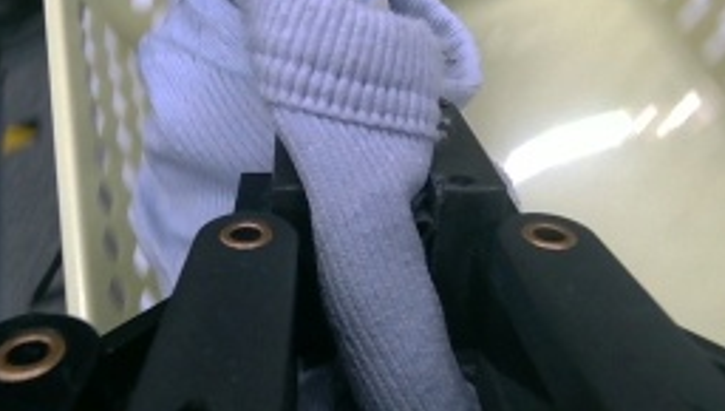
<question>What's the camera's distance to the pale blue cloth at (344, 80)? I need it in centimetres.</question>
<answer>9.1 cm.</answer>
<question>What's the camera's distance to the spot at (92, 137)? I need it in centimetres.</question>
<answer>18.4 cm.</answer>
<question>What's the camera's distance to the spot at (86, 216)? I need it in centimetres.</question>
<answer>16.6 cm.</answer>
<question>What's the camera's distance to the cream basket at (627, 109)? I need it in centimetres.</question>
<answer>23.1 cm.</answer>
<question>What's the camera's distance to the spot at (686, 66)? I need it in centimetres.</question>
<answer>22.6 cm.</answer>
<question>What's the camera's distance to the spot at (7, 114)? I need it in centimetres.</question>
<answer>114.2 cm.</answer>
